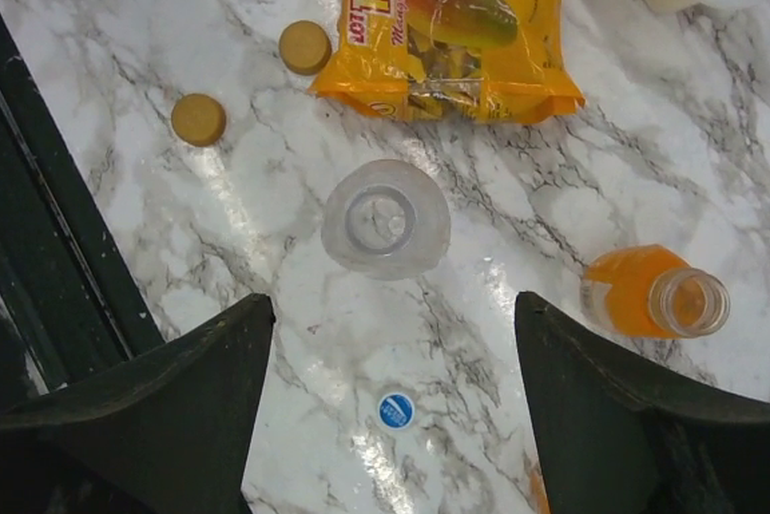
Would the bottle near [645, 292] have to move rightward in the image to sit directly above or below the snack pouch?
no
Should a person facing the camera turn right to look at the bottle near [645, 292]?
no
